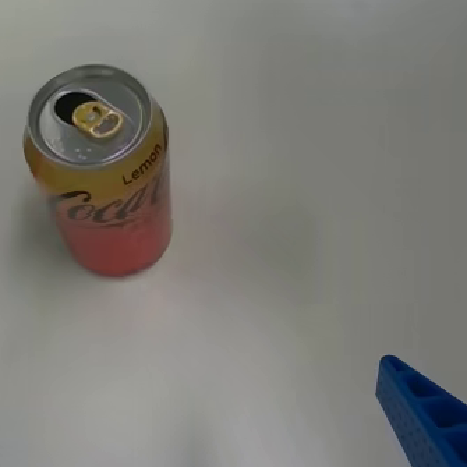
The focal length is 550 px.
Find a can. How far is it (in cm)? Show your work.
Pixel: (102, 173)
Edge pixels: (32, 174), (168, 168)
Apparent size = √((168 - 32)² + (174 - 168)²) = 136 px
Actual size ≈ 6.1 cm
Distance = focal length · actual size / apparent size = 550 · 6.1 / 136 = 24.7 cm
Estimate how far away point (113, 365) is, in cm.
30.7
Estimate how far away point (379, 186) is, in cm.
35.7
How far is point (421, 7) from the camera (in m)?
0.428
